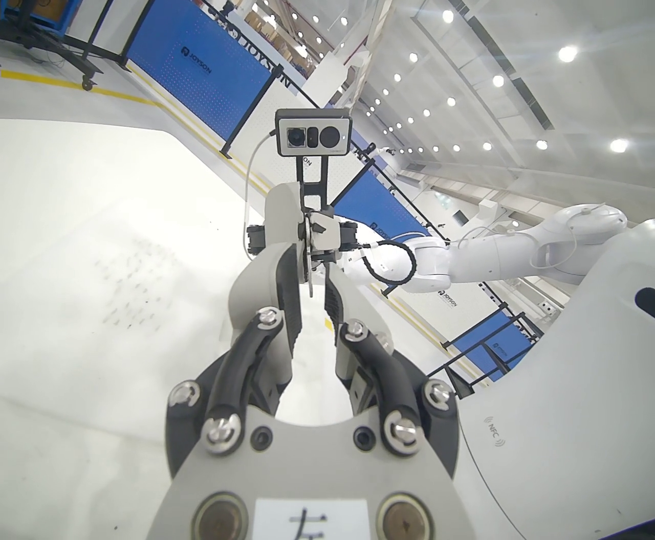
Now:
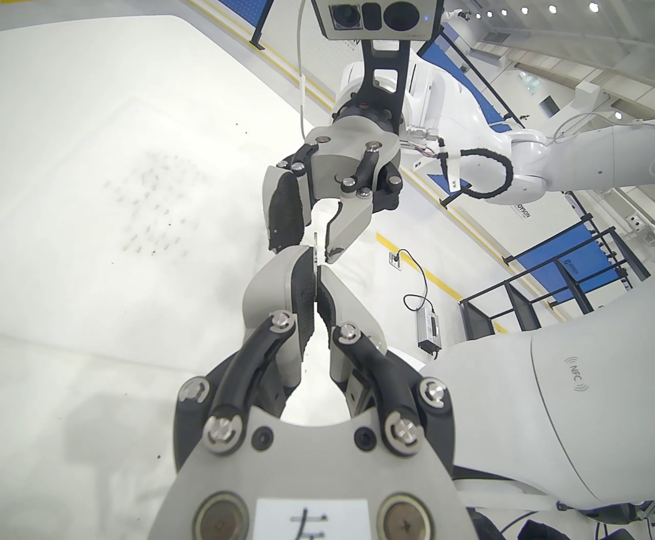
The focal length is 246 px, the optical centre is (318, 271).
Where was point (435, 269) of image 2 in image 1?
hidden
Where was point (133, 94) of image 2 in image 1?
[127, 192]
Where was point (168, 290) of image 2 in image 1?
[138, 361]
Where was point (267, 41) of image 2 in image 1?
[234, 153]
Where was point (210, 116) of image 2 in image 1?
[189, 214]
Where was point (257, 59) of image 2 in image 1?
[224, 166]
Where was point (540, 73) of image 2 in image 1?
[450, 194]
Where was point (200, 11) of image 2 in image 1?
[179, 121]
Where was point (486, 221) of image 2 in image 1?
[422, 309]
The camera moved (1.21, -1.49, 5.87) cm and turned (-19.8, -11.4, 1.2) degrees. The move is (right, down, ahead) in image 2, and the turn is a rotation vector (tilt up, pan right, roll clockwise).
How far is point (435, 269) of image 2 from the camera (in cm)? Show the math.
In image 1: hidden, so can't triangulate
Depth ≈ 241.1 cm
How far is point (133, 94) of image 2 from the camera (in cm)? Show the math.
In image 1: (127, 192)
Lens distortion: too large to triangulate
Depth ≈ 29.7 cm
